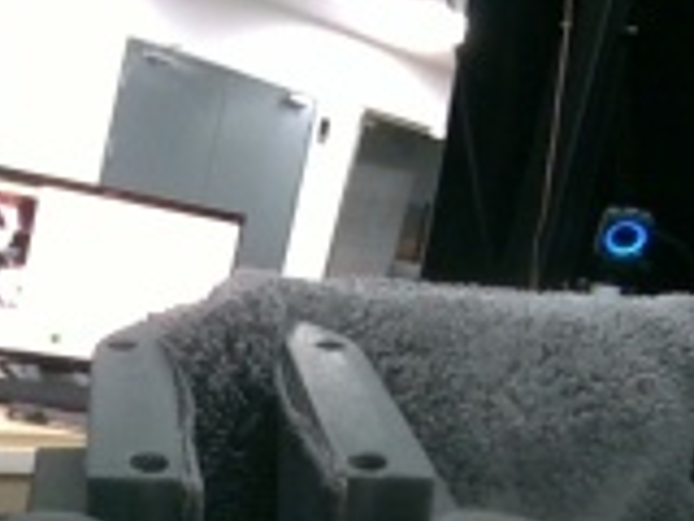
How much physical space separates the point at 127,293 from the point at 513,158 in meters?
0.769

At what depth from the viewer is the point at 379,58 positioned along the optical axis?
6.099 m

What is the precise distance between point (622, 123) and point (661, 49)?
0.121m

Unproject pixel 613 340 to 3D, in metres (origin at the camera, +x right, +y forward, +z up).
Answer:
(0.043, 0.171, -0.014)

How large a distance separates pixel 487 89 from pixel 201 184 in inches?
154.67

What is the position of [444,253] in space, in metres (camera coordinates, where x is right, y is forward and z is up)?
(0.140, 1.526, 0.007)

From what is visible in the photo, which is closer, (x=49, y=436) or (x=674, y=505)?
(x=674, y=505)

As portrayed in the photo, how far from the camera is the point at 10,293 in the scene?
1.719 m

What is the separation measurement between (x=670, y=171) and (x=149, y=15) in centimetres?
382.8

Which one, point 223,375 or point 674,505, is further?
point 674,505

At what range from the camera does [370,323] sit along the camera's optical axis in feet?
0.430

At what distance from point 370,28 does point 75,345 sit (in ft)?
14.314

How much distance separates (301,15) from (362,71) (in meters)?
0.575

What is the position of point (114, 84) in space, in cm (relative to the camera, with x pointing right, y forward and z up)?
(-119.9, 484.3, 91.6)

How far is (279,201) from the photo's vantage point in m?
5.709

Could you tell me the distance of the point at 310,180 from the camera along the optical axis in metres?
5.898

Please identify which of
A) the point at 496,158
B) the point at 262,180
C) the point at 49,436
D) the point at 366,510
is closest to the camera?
the point at 366,510

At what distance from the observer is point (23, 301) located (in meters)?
1.735

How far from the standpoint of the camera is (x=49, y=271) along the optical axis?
1755mm

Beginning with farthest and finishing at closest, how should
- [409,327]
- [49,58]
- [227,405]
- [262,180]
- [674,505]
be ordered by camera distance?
[262,180], [49,58], [674,505], [409,327], [227,405]

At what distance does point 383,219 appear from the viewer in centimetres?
631.0

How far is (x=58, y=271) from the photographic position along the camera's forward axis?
5.794 ft

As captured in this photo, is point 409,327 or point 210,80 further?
point 210,80
